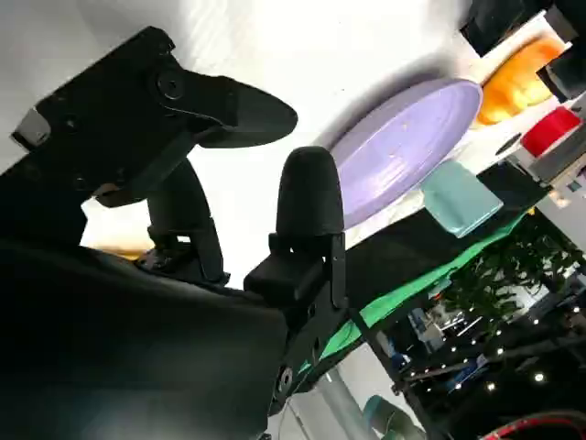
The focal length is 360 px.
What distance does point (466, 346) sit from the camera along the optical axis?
4883 mm

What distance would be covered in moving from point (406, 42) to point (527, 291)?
4.98 m

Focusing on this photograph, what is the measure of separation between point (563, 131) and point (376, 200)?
0.49 metres

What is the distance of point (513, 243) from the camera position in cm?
401.3

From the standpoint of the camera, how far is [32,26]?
0.11 metres

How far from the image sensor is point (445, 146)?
1.249ft

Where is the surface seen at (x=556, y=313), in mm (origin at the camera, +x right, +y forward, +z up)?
(3241, 4376, -1105)

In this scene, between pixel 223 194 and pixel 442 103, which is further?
pixel 442 103

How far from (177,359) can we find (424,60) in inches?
10.51

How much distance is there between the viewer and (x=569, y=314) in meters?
4.30

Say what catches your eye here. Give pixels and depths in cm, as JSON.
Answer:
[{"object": "plate", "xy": [403, 148], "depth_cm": 35.8}]

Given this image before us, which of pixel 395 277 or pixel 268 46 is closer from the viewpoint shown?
pixel 268 46

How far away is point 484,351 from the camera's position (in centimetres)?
476.4

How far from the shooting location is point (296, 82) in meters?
0.20

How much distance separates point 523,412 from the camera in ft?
14.34

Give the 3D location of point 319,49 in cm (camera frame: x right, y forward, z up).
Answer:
(1.4, 18.7, 9.1)

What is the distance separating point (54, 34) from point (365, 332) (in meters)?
0.84
